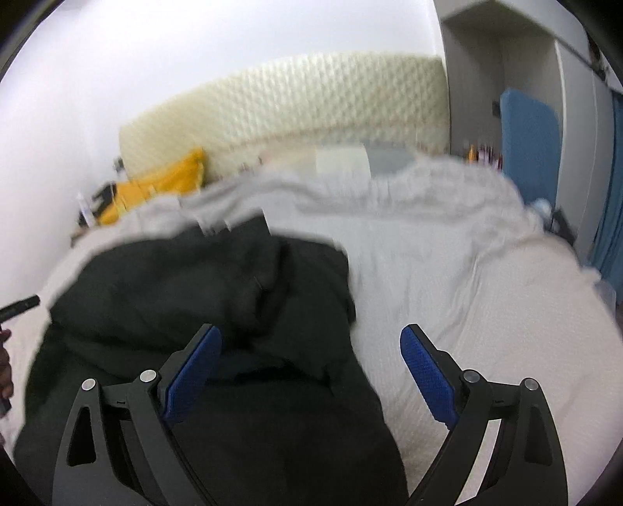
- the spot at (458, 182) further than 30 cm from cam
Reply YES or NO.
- YES
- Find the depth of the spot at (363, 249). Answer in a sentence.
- The estimated depth of the spot at (363, 249) from the camera is 41.2 cm.
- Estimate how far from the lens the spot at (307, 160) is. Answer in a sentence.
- The camera is separated from the spot at (307, 160) by 73.8 cm.
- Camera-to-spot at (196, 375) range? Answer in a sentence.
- Seen from the camera, the spot at (196, 375) lies at a depth of 8.0 cm.
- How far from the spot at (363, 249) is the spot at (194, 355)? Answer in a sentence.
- The distance separating the spot at (194, 355) and the spot at (363, 249) is roughly 36.2 cm.
